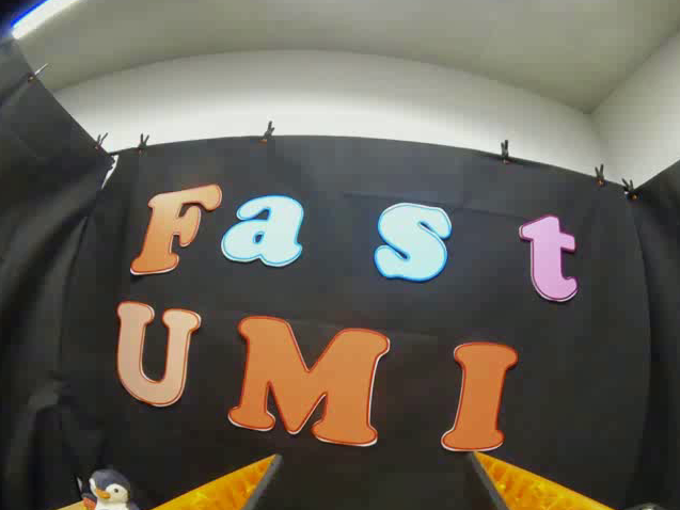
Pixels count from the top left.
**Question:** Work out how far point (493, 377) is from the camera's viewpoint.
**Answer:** about 0.762 m

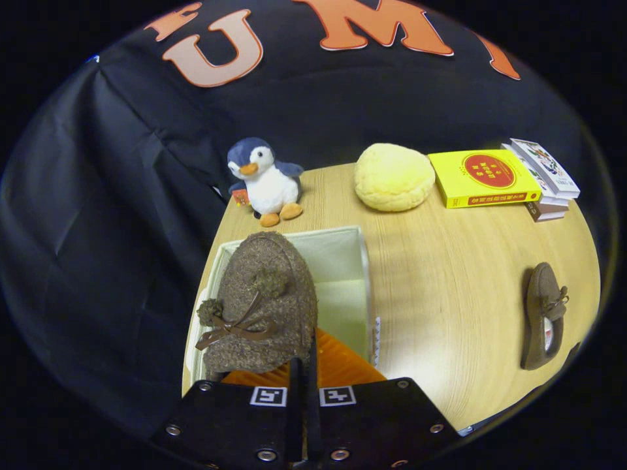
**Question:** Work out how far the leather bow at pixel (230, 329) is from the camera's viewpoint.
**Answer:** about 0.108 m

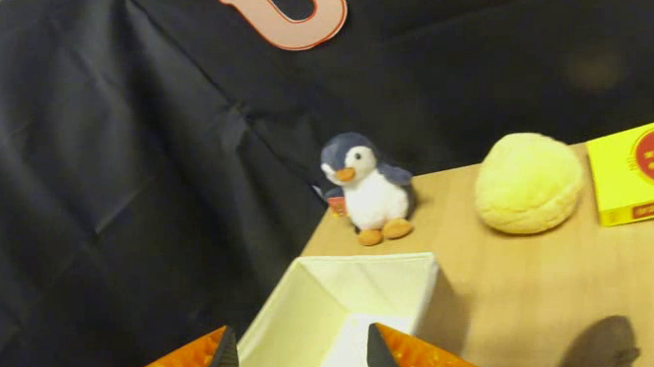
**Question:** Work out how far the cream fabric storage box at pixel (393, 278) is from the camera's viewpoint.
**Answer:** about 0.352 m

